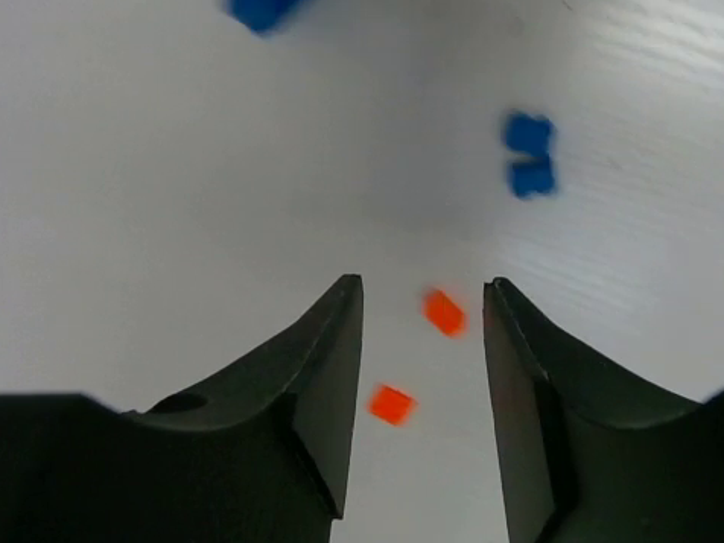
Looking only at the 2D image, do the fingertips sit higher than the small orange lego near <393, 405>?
yes
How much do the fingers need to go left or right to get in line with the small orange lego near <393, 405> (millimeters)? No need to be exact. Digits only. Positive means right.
-14
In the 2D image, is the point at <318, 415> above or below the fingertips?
below
